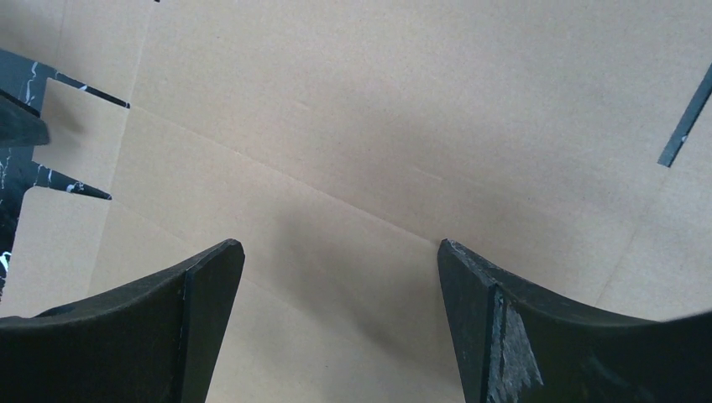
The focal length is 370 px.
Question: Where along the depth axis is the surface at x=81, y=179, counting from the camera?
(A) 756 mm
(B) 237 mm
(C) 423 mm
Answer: (B) 237 mm

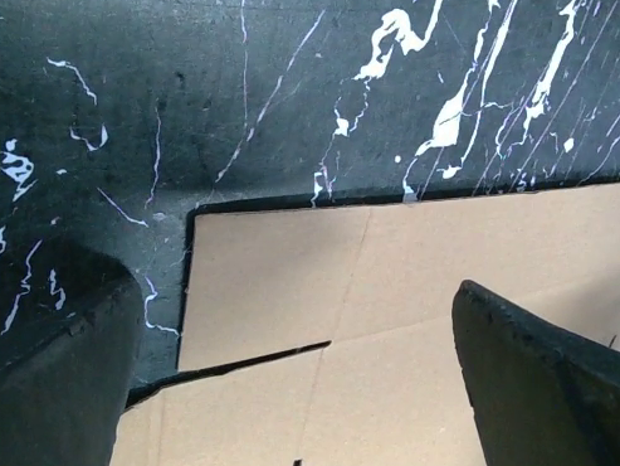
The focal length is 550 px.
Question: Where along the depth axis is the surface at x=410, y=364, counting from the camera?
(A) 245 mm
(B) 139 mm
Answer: (A) 245 mm

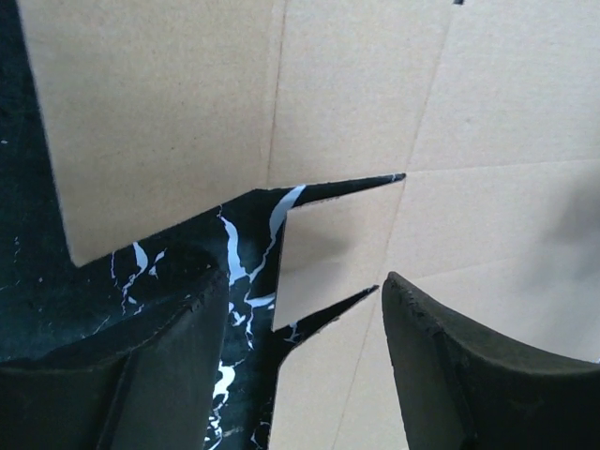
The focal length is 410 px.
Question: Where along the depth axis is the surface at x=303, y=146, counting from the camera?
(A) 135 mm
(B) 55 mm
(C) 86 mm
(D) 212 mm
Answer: (A) 135 mm

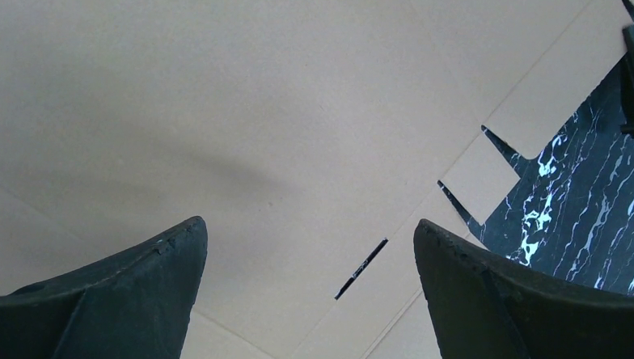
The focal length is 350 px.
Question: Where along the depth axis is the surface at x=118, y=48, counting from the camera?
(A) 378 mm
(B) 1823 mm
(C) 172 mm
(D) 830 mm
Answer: (C) 172 mm

